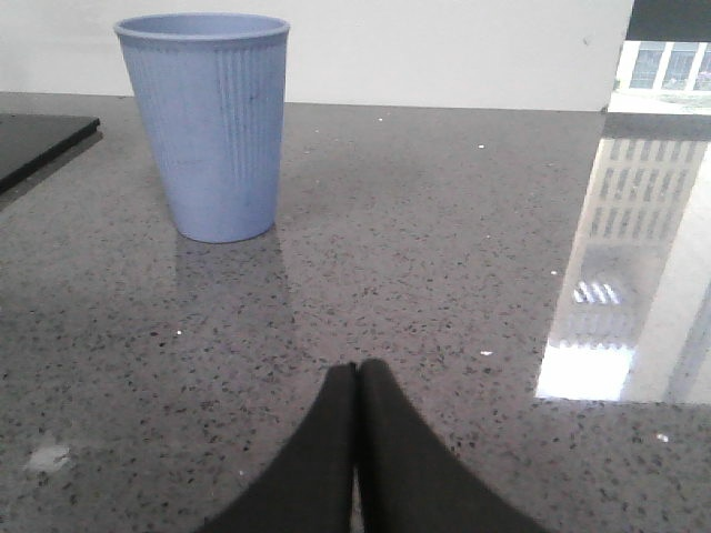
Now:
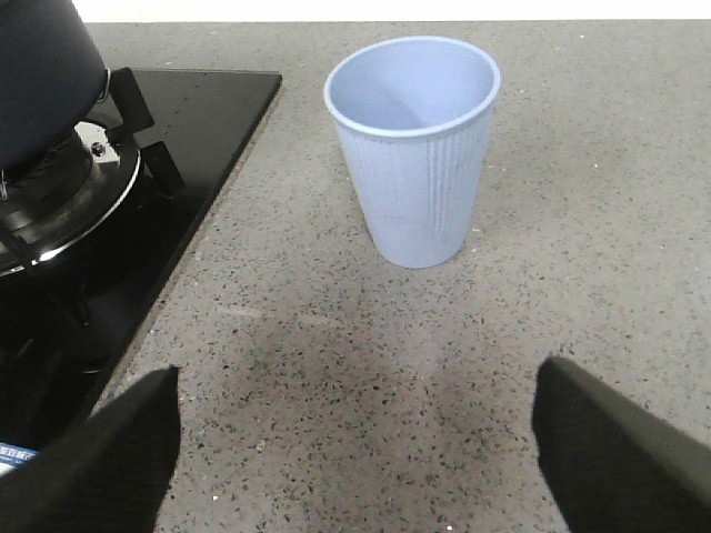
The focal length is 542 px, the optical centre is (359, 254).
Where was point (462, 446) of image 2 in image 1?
[251, 373]
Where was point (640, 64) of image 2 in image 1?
[435, 128]
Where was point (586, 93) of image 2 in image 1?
[391, 141]
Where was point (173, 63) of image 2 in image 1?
out of view
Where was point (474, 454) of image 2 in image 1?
[265, 377]
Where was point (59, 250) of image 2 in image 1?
out of view
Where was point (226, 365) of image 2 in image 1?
out of view
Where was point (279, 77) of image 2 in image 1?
[96, 120]
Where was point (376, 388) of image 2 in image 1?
[153, 333]
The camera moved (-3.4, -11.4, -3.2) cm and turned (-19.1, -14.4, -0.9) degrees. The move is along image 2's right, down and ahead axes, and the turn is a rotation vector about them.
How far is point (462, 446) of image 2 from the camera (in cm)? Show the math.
Match in image 1: (251, 373)
Lens distortion: small
Without the rotation = (251, 373) rotated by (19.1, 14.4, 0.9) degrees = (390, 188)
Parallax in y = 188 - 446 = -258 px
Pixels from centre = 188 - 254 = -66 px
Depth = (focal length × move down - pixels from centre × move ahead) / parallax = (542 × (-11.4) - (-66) × (-3.2)) / (-258) = (-6178.8 - 211.2) / (-258) = -6390 / (-258) = 24.8 cm
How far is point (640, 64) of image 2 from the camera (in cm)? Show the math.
Match in image 1: (435, 128)
Lens distortion: small
Without the rotation = (435, 128) rotated by (19.1, 14.4, 0.9) degrees = (613, -105)
Parallax in y = -105 - 64 = -169 px
Pixels from centre = -105 - 254 = -359 px
Depth = (focal length × move down - pixels from centre × move ahead) / parallax = (542 × (-11.4) - (-359) × (-3.2)) / (-169) = (-6178.8 - 1148.8) / (-169) = -7327.6 / (-169) = 43.4 cm
